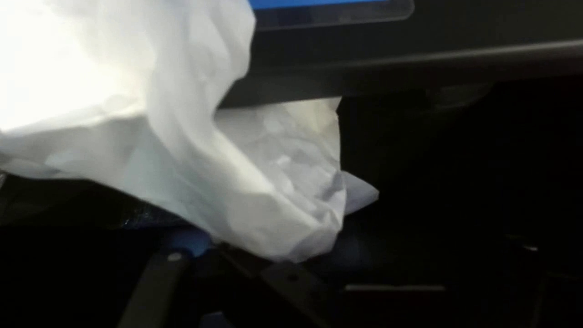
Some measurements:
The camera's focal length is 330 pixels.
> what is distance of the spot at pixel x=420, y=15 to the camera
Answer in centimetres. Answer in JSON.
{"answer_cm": 10.4}
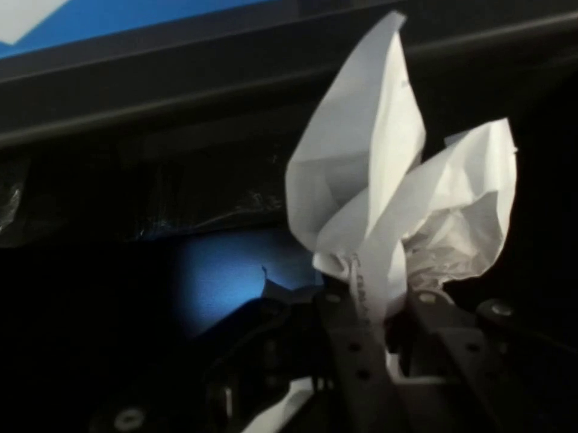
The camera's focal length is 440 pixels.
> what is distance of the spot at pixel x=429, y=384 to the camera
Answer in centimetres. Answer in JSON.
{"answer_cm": 9.7}
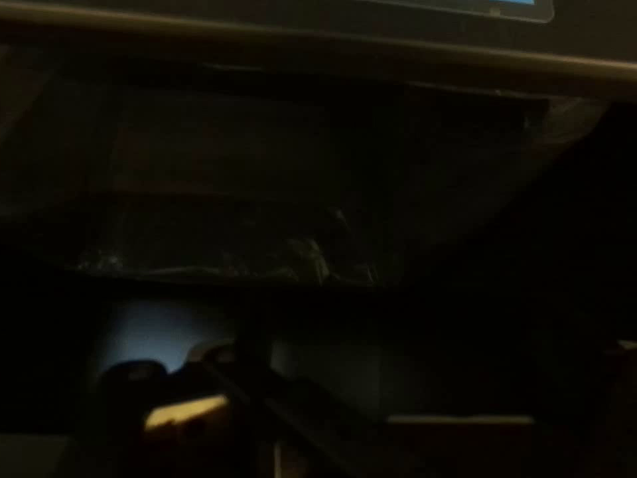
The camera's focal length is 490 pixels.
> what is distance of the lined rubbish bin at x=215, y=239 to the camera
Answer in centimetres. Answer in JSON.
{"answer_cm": 54.8}
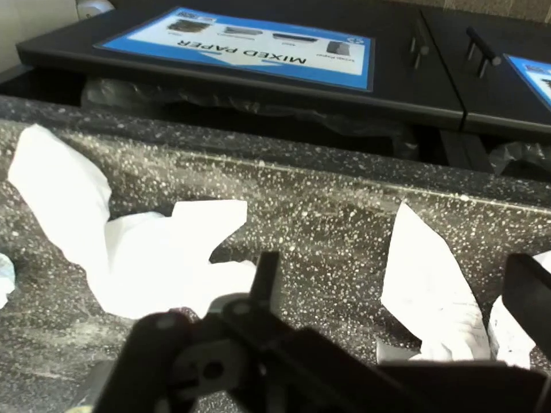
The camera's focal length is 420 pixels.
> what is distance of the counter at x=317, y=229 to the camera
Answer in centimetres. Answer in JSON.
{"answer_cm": 28.5}
